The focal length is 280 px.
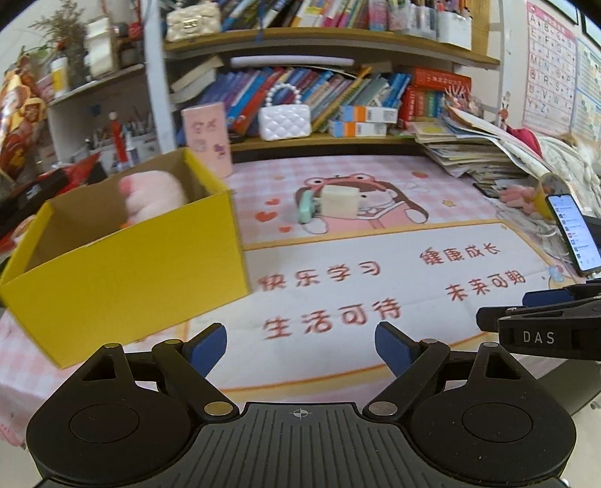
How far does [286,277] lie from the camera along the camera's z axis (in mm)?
310

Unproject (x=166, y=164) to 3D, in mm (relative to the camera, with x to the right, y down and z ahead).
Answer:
(-195, -135, 354)

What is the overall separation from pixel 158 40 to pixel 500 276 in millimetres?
785

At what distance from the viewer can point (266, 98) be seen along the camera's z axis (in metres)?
0.599

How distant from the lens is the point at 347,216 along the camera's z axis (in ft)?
1.331

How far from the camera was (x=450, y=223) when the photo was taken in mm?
394

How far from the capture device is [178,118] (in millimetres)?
610

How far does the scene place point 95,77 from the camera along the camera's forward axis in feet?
1.325

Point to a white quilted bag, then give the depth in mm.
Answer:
(284,122), 618 mm

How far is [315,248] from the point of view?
0.351m

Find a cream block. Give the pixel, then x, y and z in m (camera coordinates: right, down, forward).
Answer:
(340, 201), at (0.054, -0.081, 0.393)

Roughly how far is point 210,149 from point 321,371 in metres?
0.473

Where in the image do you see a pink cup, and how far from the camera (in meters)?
[207,141], 0.500 meters

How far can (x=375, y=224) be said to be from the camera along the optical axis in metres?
0.394

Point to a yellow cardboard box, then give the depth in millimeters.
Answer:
[124,270], 196 millimeters

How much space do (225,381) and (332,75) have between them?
2.360 ft

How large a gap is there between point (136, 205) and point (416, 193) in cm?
45.0

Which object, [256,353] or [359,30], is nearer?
[256,353]

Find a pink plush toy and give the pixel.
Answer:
(154, 195)

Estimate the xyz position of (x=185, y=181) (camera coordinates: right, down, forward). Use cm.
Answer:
(-17.4, -11.5, 38.0)

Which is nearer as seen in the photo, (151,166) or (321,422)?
(321,422)

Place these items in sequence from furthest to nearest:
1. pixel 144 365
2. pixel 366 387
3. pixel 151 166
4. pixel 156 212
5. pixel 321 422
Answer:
pixel 151 166 → pixel 156 212 → pixel 366 387 → pixel 144 365 → pixel 321 422
